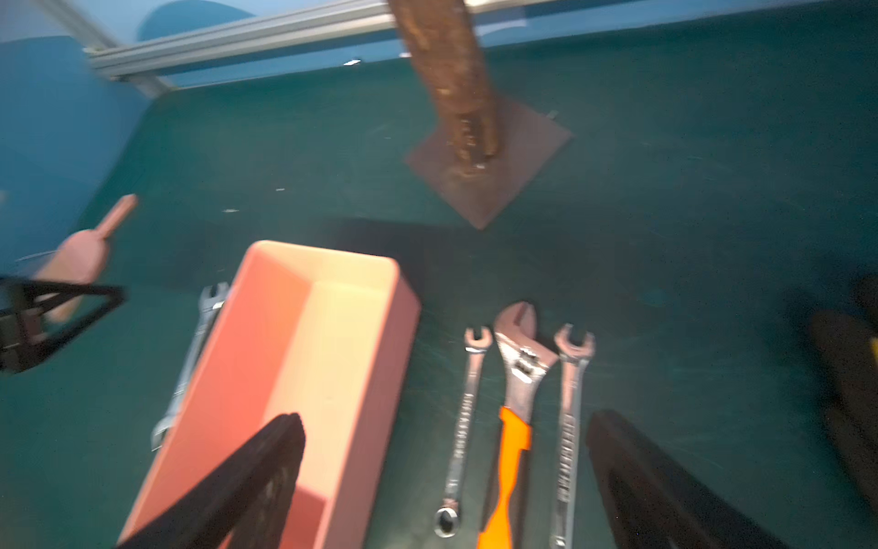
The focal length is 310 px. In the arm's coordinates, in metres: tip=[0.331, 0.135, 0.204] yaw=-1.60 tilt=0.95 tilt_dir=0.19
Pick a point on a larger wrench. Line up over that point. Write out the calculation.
Larger wrench: at (528, 359)
Going straight down, the gripper lands at: (502, 432)
Offset right in the image ≈ 0.027 m
Offset up in the image ≈ 0.054 m
Image right, in the arm's axes = (cos(yaw), sin(yaw)) = (cos(-1.60), sin(-1.60)) = (-0.029, -1.000)
Image up, in the arm's axes = (-sin(yaw), cos(yaw)) = (1.000, -0.029)
Move = offset right × image right + offset up × image up = 0.027 × (-0.029, -1.000) + 0.054 × (1.000, -0.029) = (0.053, -0.029) m
New position = tip + move = (0.331, 0.135) + (0.053, -0.029) = (0.384, 0.106) m
Length of the move = √(0.053² + (-0.029)²) = 0.060 m
Lined up before moving (within 0.02 m)? 0.060 ≥ 0.02, so no
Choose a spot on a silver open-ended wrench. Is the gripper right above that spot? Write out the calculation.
Silver open-ended wrench: at (446, 523)
Going straight down, the gripper lands at: (502, 432)
Offset right in the image ≈ -0.049 m
Offset up in the image ≈ -0.059 m
Image right, in the arm's axes = (cos(yaw), sin(yaw)) = (cos(-1.60), sin(-1.60)) = (-0.029, -1.000)
Image up, in the arm's axes = (-sin(yaw), cos(yaw)) = (1.000, -0.029)
Move = offset right × image right + offset up × image up = -0.049 × (-0.029, -1.000) + (-0.059) × (1.000, -0.029) = (-0.058, 0.051) m
New position = tip + move = (0.331, 0.135) + (-0.058, 0.051) = (0.273, 0.186) m
Length of the move = √((-0.058)² + 0.051²) = 0.077 m
Lined up (within 0.02 m)? 0.077 ≥ 0.02, so no
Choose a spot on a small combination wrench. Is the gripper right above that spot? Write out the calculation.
Small combination wrench: at (211, 300)
Going straight down, the gripper lands at: (502, 432)
Offset right in the image ≈ -0.363 m
Offset up in the image ≈ 0.139 m
Image right, in the arm's axes = (cos(yaw), sin(yaw)) = (cos(-1.60), sin(-1.60)) = (-0.029, -1.000)
Image up, in the arm's axes = (-sin(yaw), cos(yaw)) = (1.000, -0.029)
Move = offset right × image right + offset up × image up = -0.363 × (-0.029, -1.000) + 0.139 × (1.000, -0.029) = (0.150, 0.359) m
New position = tip + move = (0.331, 0.135) + (0.150, 0.359) = (0.481, 0.494) m
Length of the move = √(0.150² + 0.359²) = 0.389 m
Lined up (within 0.02 m)? 0.389 ≥ 0.02, so no
